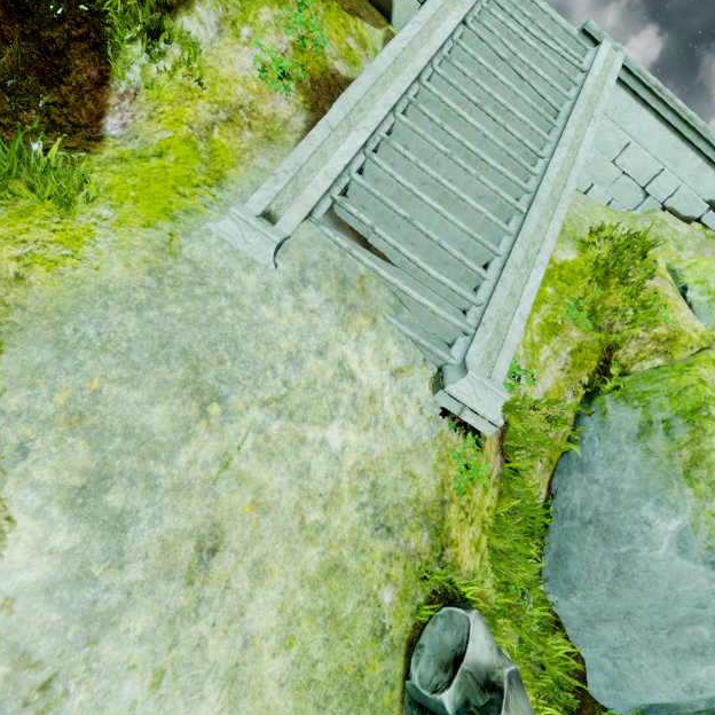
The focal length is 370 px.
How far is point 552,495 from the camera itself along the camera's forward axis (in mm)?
4953

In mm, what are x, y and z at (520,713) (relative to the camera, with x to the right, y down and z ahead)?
(1140, 2488, 2549)

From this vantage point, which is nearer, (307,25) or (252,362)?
(252,362)

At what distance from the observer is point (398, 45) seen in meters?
4.59

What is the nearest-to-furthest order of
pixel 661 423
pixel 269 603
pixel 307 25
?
pixel 269 603, pixel 307 25, pixel 661 423

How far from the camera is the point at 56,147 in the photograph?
271 centimetres

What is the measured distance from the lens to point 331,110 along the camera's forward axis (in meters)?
3.96

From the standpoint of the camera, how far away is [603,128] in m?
6.91

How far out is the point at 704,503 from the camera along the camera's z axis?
3864 mm

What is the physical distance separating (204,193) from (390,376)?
2341 mm

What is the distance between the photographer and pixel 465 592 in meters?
3.39

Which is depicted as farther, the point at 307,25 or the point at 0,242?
the point at 307,25

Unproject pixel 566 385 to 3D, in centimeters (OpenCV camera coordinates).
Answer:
(292, 40, 513)

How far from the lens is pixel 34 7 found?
2.99 m

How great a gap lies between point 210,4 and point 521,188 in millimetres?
4053

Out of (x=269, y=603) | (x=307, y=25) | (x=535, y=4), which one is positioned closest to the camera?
(x=269, y=603)

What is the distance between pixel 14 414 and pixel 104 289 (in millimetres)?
894

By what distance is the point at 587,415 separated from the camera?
16.4 ft

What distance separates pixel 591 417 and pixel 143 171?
581cm

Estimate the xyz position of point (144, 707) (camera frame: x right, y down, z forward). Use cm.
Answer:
(-113, 186, 193)

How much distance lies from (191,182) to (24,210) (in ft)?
4.05

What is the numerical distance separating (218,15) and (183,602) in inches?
202
